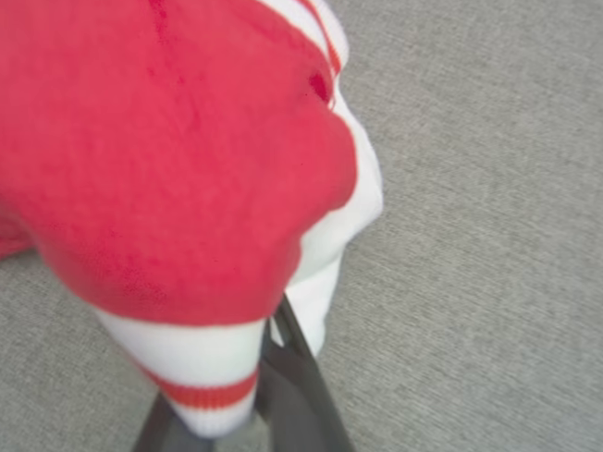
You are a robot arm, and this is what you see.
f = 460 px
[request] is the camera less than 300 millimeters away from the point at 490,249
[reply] Yes.
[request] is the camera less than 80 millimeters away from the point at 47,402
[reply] No.
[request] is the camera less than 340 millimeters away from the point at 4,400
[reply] Yes.
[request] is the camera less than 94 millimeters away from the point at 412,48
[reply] No.
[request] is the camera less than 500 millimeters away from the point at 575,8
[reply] Yes.
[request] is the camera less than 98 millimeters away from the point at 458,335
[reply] No.
